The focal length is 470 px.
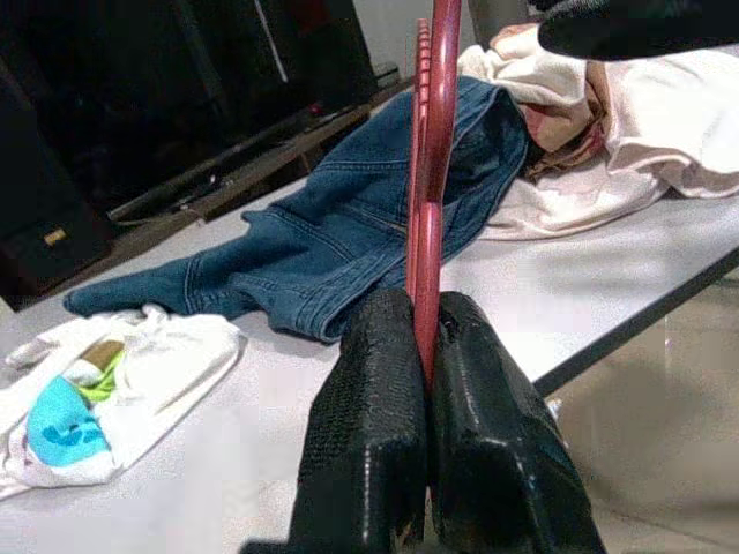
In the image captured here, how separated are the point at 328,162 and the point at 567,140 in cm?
22.8

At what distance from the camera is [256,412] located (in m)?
0.34

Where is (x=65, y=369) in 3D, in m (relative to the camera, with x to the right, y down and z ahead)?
(-0.258, 0.077, 0.391)

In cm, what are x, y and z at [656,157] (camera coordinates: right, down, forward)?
(22.2, -9.4, 36.9)

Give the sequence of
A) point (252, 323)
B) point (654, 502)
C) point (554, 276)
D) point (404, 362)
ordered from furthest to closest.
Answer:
point (654, 502) → point (252, 323) → point (554, 276) → point (404, 362)

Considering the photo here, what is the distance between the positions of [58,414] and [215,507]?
6.72 inches

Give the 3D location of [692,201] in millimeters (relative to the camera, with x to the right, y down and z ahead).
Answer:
(254, -61, 374)

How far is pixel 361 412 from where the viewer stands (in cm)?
6.1

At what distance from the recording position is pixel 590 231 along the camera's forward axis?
0.39m

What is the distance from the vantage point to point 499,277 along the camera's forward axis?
376 millimetres

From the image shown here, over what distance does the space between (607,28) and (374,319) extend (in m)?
0.17

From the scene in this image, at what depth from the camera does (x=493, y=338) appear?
0.07 meters

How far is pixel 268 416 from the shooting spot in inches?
12.95

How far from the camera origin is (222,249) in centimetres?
47.9

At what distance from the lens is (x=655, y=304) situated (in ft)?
0.96

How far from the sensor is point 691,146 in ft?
1.19

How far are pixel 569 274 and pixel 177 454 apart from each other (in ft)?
1.02

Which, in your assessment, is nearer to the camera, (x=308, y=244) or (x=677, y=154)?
(x=677, y=154)

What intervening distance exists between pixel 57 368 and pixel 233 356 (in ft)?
0.48

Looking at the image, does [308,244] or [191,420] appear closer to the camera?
[191,420]

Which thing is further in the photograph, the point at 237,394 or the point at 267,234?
the point at 267,234

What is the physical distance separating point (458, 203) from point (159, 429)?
1.065 feet

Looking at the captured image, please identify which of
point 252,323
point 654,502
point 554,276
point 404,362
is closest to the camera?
point 404,362
